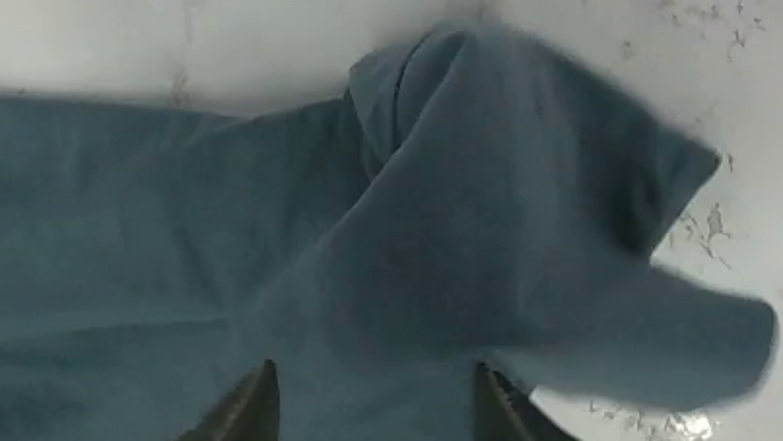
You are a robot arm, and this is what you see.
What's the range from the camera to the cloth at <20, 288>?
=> around 315 mm
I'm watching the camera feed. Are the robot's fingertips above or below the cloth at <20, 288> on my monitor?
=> below
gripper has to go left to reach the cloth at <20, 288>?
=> yes
